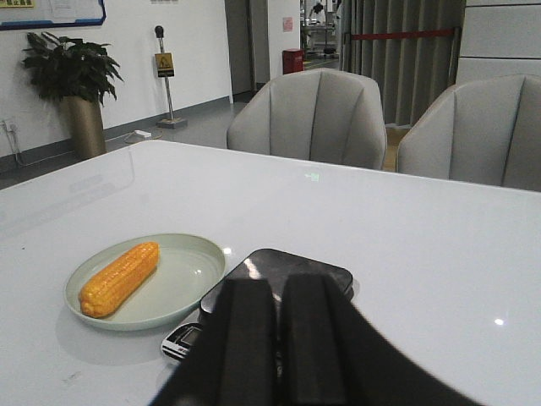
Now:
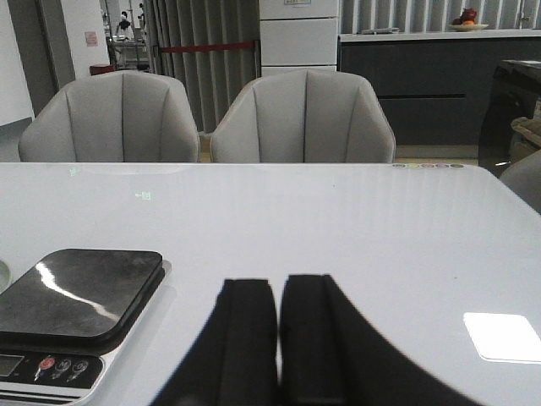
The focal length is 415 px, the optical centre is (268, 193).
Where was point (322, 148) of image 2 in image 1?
[530, 167]
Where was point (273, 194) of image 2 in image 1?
[468, 220]
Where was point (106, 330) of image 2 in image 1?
hidden
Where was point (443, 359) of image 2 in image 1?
out of view
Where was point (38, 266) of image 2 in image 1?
[247, 261]
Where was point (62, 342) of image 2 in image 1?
hidden
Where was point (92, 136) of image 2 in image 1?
[286, 129]
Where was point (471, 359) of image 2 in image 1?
out of view
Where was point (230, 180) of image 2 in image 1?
[419, 196]
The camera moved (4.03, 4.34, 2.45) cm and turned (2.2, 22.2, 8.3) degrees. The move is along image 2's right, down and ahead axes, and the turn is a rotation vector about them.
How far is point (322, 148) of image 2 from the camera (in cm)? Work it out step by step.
Match in image 1: (530, 167)
Lens distortion: small
Without the rotation = (530, 167) rotated by (-2.2, -22.2, -8.3) degrees = (337, 164)
Shift in y = 164 - 148 = 16 px
Pixels from centre = 164 - 193 = -29 px
Depth = (focal length * move down - pixels from centre * move ahead) / shift = (415 * 4.34 - (-29) * 2.45) / 16 = (1801.1 - (-71.05)) / 16 = 1872.15 / 16 = 117.0 cm
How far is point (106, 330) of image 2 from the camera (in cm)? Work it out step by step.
Match in image 1: hidden, so can't triangulate
Depth by eye ≈ 35.3 cm
